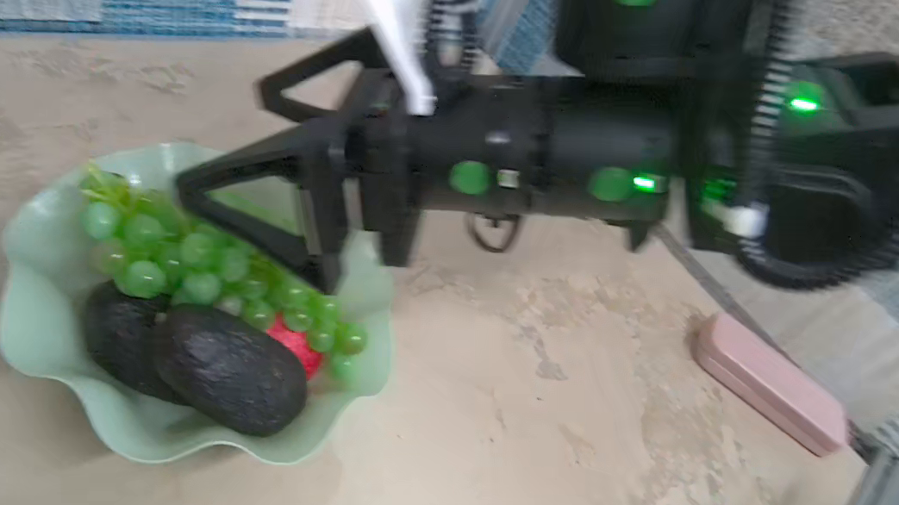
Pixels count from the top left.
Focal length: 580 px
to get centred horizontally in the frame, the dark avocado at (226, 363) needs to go right.
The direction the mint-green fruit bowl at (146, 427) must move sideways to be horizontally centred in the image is right.
